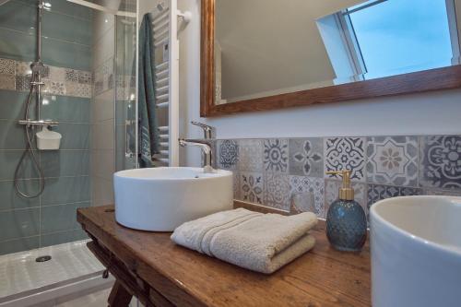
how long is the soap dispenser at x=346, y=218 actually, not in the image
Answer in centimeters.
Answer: 18.3
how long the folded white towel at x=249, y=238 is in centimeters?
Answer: 30.4
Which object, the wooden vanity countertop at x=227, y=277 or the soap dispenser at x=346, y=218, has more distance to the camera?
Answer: soap dispenser
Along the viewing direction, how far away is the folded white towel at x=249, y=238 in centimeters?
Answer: 68.9
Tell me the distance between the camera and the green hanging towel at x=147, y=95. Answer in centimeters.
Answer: 159.4
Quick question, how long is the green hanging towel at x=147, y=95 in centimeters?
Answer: 72.4
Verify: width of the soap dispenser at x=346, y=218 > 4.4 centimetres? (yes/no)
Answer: Yes
